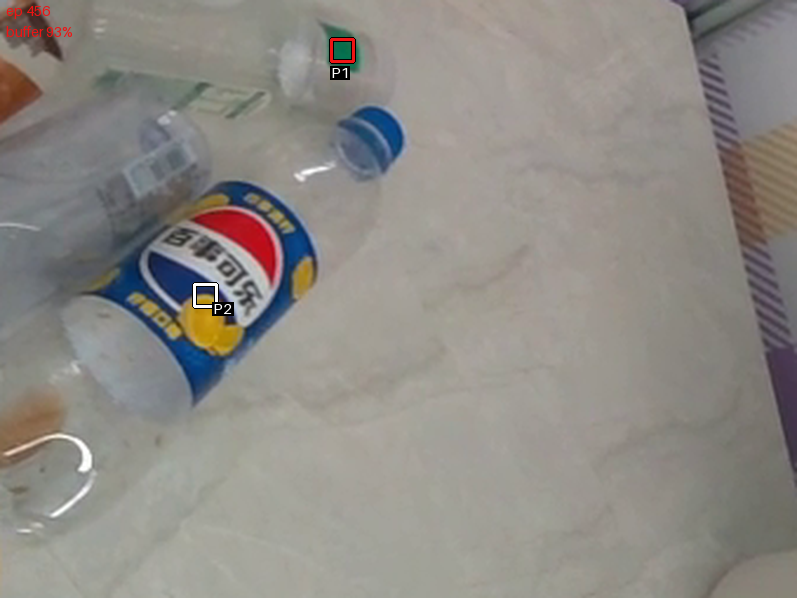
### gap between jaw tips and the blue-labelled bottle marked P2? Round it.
approx. 24 cm

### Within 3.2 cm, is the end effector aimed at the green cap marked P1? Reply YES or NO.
NO

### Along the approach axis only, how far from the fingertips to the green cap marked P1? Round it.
approx. 34 cm

